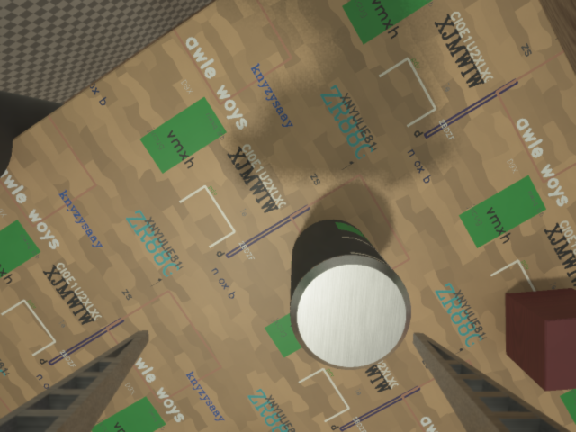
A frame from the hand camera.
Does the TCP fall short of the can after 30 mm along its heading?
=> Yes.
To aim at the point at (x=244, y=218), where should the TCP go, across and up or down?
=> Left: 32 mm / up: 18 mm.
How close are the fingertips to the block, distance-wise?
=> About 231 mm.
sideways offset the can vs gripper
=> Right: 34 mm.
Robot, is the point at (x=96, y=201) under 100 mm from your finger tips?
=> No.
